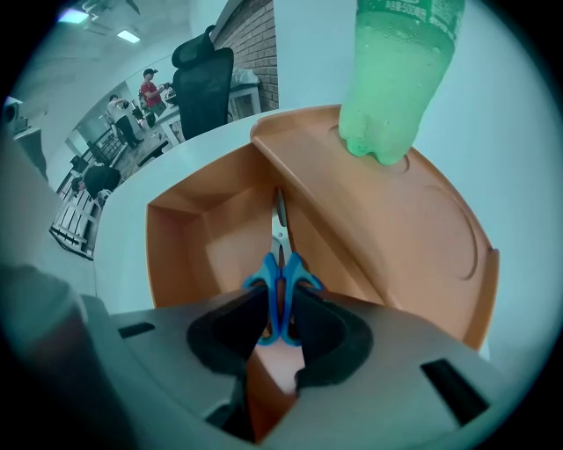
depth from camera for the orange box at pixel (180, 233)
132mm
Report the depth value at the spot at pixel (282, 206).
139mm
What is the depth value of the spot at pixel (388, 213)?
68mm
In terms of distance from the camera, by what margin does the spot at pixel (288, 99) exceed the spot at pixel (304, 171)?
244mm
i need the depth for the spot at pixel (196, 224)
142mm
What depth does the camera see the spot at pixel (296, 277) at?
108mm
